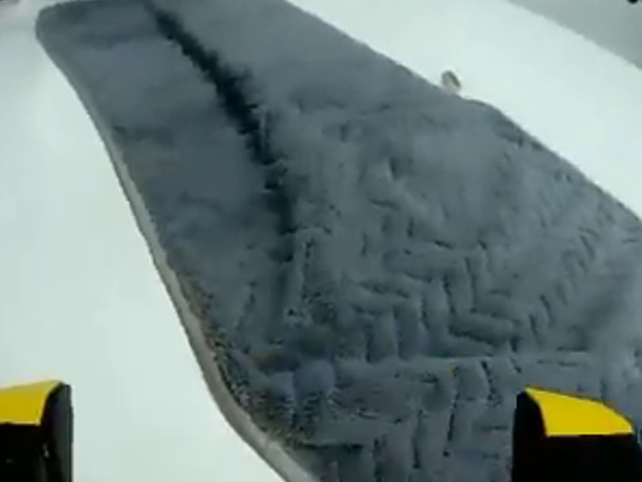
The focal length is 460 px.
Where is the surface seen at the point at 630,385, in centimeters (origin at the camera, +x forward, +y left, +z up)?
(17.6, -14.9, -7.4)

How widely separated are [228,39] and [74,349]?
33.5 cm

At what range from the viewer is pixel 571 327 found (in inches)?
8.21

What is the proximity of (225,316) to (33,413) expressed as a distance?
107mm

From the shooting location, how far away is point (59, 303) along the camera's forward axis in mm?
177

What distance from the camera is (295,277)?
0.21 m

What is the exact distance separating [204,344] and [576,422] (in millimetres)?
136

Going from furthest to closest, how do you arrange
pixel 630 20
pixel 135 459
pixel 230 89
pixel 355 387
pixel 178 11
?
1. pixel 630 20
2. pixel 178 11
3. pixel 230 89
4. pixel 355 387
5. pixel 135 459

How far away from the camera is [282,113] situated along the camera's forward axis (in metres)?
0.31

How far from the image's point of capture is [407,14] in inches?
24.40

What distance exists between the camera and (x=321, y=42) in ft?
1.44

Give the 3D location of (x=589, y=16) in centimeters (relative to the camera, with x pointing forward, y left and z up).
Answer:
(207.6, -158.4, 122.2)

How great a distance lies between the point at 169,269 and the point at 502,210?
0.20 m

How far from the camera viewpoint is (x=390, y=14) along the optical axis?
60.5cm

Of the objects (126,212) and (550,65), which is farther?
(550,65)

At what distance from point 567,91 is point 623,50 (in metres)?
2.23

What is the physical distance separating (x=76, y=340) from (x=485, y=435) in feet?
0.55

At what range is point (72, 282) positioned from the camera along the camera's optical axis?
187 millimetres

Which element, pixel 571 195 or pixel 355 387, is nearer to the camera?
pixel 355 387

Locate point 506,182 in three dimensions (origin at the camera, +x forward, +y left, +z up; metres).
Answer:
(0.300, -0.130, 0.038)

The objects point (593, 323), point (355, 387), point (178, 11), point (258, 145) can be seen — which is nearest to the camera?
point (355, 387)

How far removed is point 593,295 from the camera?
0.23 metres

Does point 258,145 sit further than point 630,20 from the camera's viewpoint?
No
